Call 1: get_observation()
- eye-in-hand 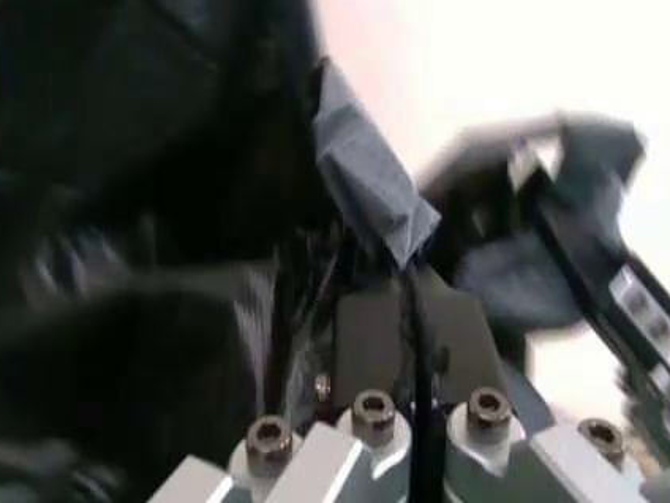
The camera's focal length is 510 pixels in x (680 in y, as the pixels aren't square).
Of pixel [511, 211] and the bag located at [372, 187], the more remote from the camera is pixel [511, 211].
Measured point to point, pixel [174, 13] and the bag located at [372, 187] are 287 mm apart.
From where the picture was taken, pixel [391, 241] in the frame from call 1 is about 133 mm away.
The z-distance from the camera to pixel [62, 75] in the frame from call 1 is 324 mm.
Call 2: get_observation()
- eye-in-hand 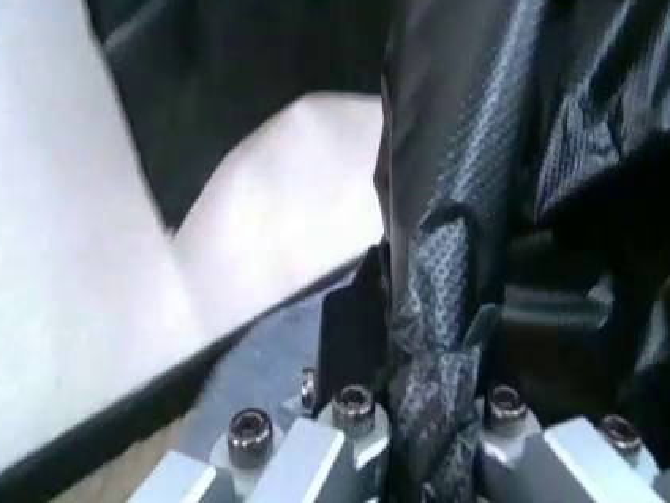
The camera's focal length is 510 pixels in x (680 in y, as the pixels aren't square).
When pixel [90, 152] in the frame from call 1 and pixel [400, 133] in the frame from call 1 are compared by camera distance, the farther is pixel [400, 133] in the frame from call 1.
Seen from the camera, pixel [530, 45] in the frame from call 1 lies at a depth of 590 mm.
